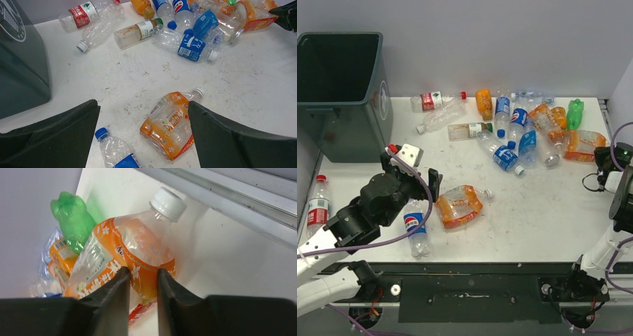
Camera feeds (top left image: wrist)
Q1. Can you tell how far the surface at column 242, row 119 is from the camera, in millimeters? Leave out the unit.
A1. 410

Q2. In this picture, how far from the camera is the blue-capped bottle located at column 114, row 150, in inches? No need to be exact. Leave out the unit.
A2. 13

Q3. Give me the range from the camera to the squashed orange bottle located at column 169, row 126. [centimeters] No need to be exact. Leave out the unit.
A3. 34

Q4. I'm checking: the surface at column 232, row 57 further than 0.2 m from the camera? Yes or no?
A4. yes

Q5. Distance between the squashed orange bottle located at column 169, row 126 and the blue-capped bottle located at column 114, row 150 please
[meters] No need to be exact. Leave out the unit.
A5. 0.14

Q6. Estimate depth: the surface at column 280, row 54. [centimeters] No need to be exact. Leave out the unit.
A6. 52

